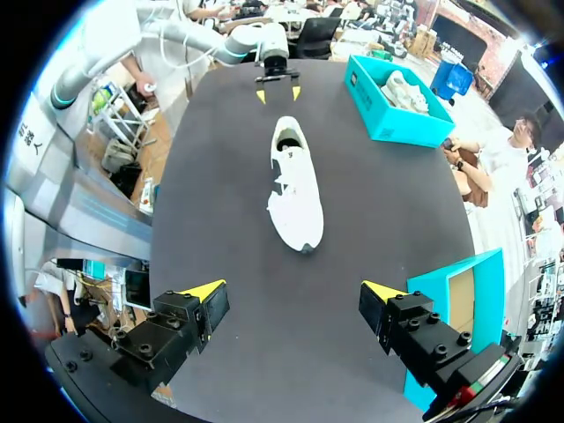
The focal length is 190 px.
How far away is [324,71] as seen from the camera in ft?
2.08

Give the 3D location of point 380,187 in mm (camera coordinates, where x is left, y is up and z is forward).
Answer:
(-225, 78, 447)

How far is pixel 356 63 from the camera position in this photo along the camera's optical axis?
0.46m

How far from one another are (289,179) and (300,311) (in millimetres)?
272

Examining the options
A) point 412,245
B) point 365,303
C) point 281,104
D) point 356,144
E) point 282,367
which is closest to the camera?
point 365,303

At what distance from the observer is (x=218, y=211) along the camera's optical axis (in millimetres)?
418

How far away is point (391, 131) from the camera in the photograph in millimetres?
454

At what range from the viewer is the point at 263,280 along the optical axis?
0.37 meters

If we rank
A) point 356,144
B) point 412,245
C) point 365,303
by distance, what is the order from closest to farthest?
point 365,303 → point 412,245 → point 356,144

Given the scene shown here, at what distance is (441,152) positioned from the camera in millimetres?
508

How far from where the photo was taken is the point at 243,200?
428 mm

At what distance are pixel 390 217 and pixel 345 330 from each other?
0.29 meters

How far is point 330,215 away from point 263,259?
0.18 meters

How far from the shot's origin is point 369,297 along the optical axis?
0.10 m

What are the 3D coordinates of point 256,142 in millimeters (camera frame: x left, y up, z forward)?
(108, 210, 485)

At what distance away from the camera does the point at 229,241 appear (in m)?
0.40

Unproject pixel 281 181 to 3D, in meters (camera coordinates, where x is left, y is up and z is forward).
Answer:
(0.025, 0.070, 0.360)

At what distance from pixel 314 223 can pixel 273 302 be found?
185 millimetres

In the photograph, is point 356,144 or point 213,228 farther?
point 356,144

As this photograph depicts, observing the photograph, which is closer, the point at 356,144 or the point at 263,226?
the point at 263,226

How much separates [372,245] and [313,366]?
1.015 feet

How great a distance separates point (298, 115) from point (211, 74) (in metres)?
0.58
